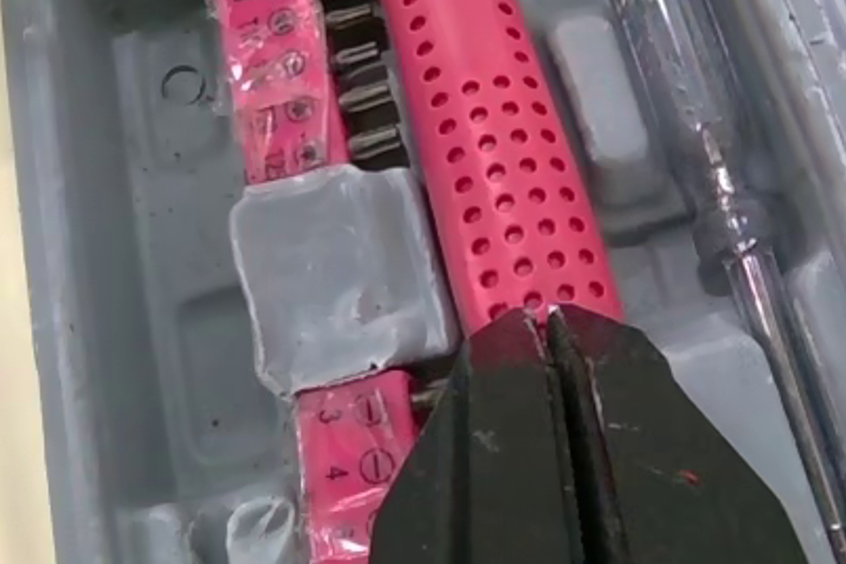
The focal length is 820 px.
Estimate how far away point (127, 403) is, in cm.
12.2
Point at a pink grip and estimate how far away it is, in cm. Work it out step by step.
Pixel: (508, 203)
Opposite edges: (409, 111), (540, 72)
Size in the image = √((540 - 409)² + (111 - 72)²) = 137 px
Physical size ≈ 2.0 cm
Depth = focal length · physical size / size in the image = 820 · 2.0 / 137 = 12.0 cm
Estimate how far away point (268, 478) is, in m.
0.12
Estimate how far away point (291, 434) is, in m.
0.11
